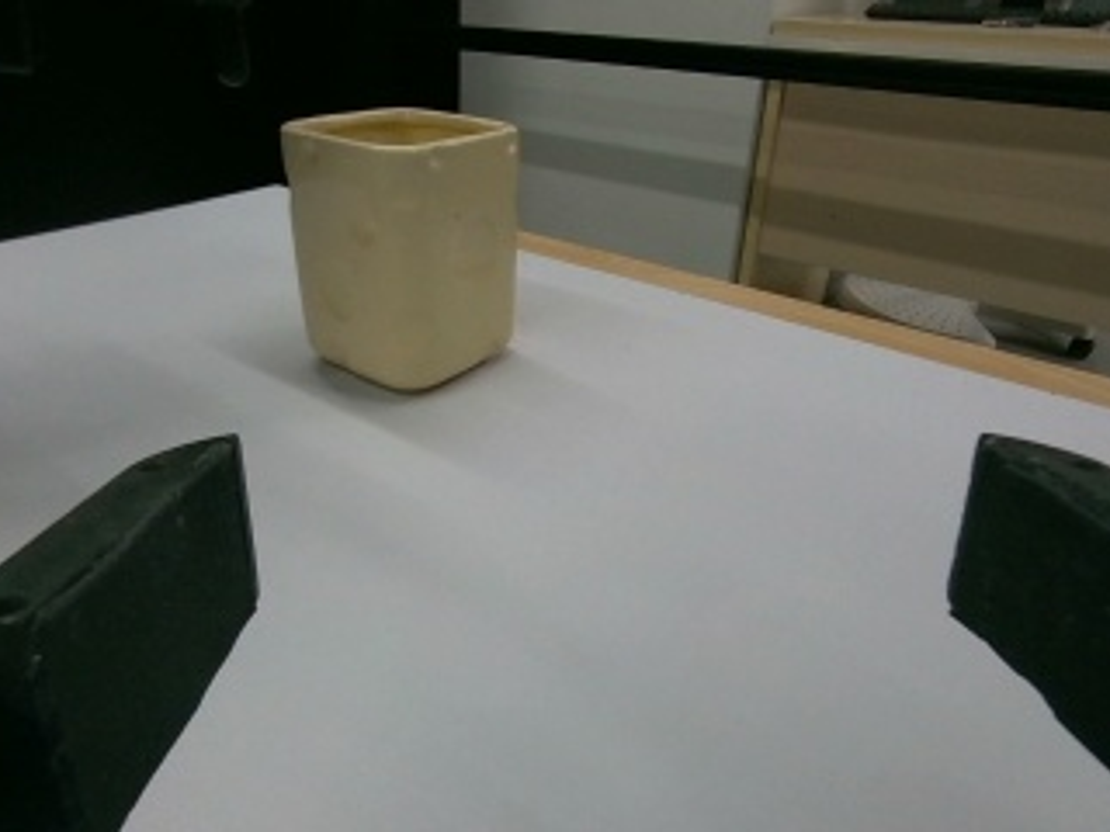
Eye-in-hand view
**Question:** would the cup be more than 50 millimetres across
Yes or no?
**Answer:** yes

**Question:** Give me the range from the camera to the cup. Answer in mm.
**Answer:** 286 millimetres

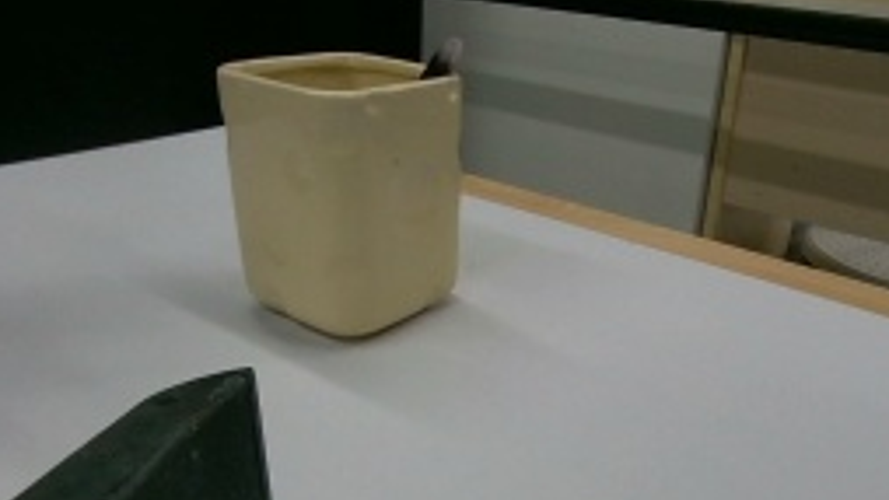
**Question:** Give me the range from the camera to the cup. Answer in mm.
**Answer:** 288 millimetres

